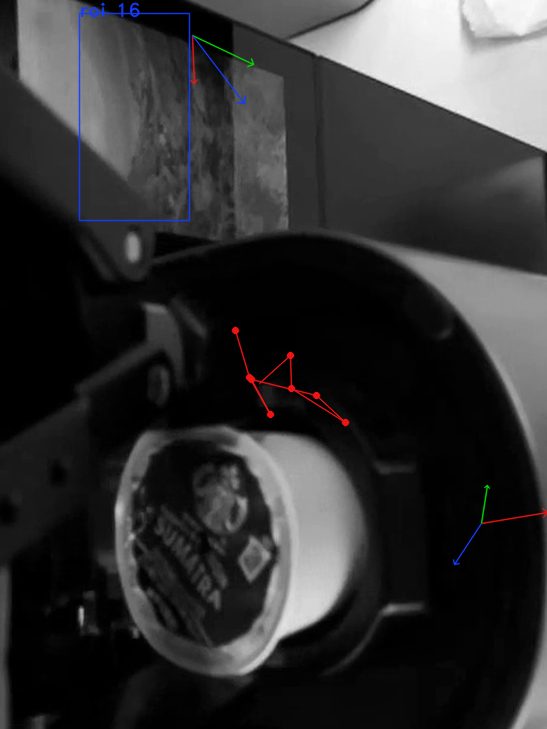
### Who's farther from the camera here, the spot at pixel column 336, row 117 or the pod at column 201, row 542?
spot at pixel column 336, row 117

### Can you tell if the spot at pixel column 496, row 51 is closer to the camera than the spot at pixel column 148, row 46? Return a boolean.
false

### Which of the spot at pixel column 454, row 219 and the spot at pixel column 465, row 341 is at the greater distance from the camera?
spot at pixel column 454, row 219

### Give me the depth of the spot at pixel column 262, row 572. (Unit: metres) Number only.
0.142

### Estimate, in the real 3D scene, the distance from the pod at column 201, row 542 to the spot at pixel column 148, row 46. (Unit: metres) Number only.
0.148

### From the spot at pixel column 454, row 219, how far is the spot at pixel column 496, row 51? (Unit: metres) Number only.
0.174

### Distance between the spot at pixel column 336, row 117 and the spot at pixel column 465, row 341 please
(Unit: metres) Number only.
0.166

